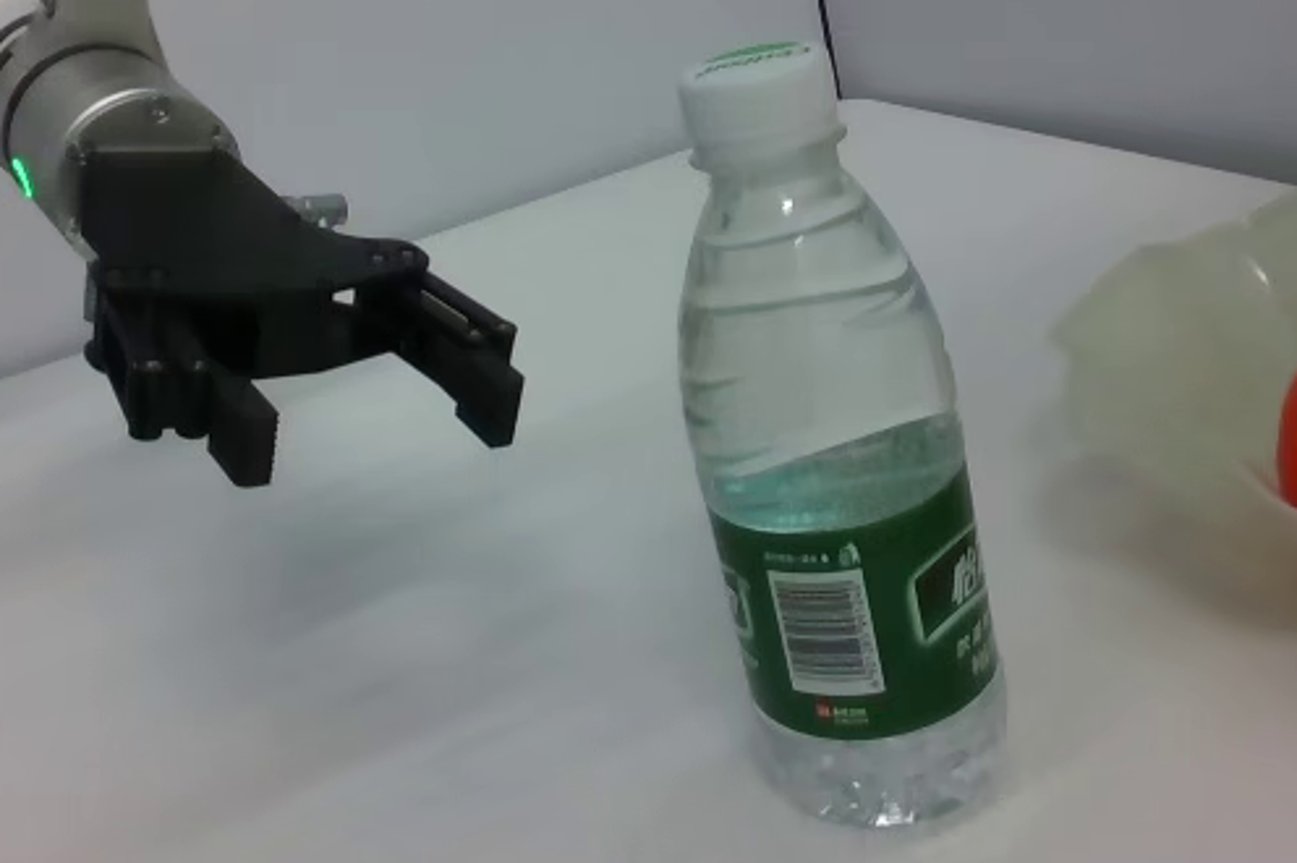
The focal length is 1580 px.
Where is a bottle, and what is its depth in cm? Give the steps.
Position in the image: (817, 380)
Endpoints: (749, 47), (904, 824)
Apparent size = √((904 − 749)² + (824 − 47)²) = 792 px
Actual size ≈ 18.0 cm
Depth = focal length × actual size / apparent size = 1580 × 18.0 / 792 = 35.9 cm
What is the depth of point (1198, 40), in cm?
74.2
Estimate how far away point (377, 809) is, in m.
0.42
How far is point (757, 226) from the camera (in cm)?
32.8
